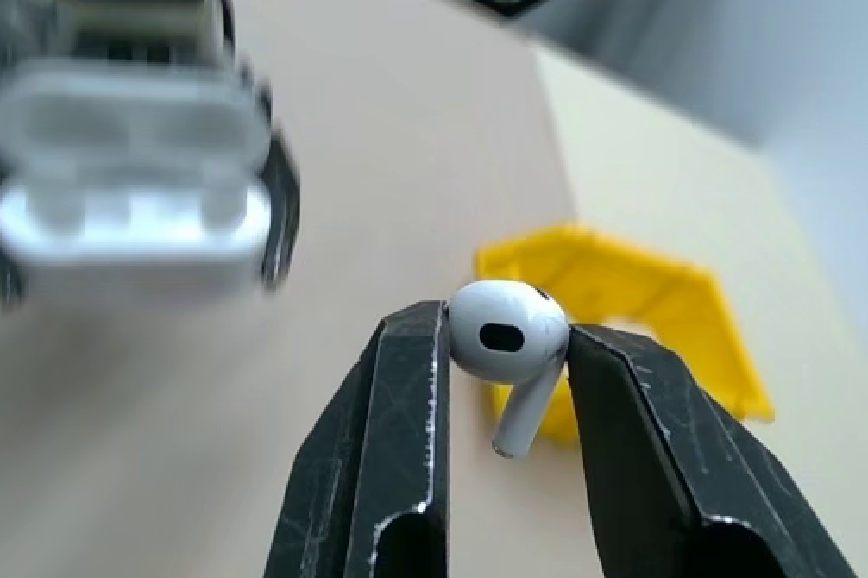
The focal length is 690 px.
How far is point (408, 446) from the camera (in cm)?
6.3
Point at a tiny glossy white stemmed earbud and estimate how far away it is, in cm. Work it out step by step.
Pixel: (511, 333)
Opposite edges: (461, 368), (561, 368)
Apparent size = 561 - 461 = 100 px
Real size ≈ 1.5 cm
Depth = focal length × real size / apparent size = 690 × 1.5 / 100 = 10.3 cm
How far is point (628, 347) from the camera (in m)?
0.082
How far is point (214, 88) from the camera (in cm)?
14.3
